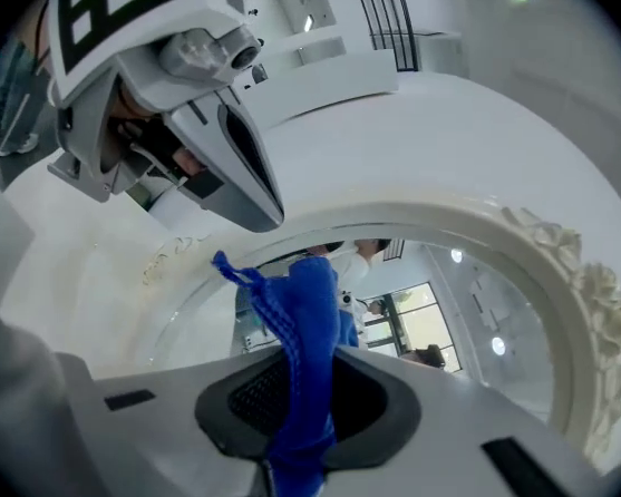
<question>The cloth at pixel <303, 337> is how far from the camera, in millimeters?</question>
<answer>About 79 mm</answer>
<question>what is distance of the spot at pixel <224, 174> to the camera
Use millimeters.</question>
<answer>About 74 mm</answer>
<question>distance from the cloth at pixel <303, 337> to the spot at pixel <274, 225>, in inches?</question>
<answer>About 3.1 in</answer>
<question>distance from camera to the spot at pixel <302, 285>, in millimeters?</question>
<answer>About 91 mm</answer>
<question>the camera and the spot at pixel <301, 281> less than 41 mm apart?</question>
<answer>No</answer>
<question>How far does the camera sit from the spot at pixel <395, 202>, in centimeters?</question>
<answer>About 16.9 cm</answer>
